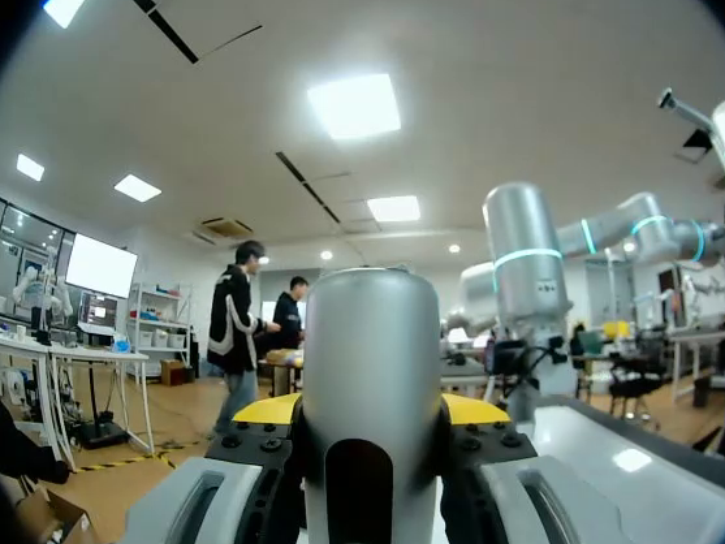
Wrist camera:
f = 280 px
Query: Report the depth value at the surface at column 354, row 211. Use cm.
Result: Maybe 363.0 cm.
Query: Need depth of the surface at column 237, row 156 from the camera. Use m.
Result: It's roughly 2.401 m from the lens.
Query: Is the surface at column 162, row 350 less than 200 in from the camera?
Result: Yep.
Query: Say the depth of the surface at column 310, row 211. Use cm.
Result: About 362.3 cm from the camera.
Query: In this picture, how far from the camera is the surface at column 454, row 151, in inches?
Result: 92.5 in.
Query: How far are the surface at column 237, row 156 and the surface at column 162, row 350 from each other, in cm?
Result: About 321.8 cm, straight-line.
